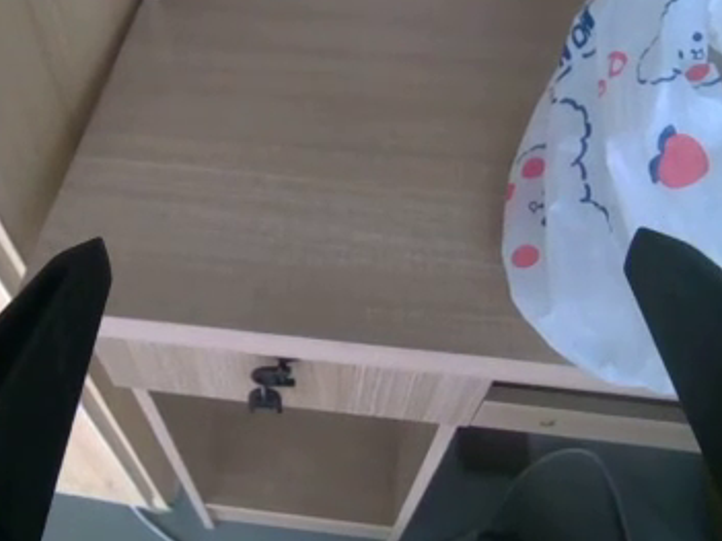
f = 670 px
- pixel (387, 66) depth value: 22.8 in
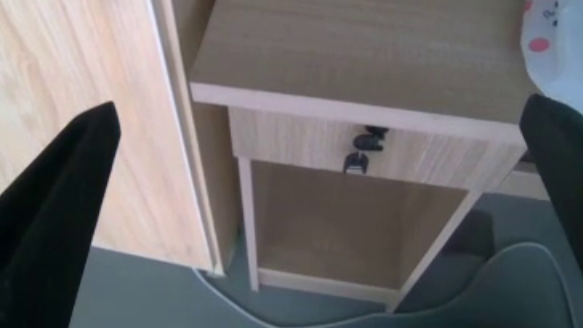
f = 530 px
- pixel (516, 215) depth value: 48.0 in
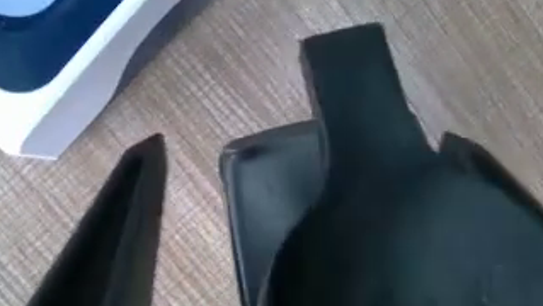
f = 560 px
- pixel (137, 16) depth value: 4.6 in
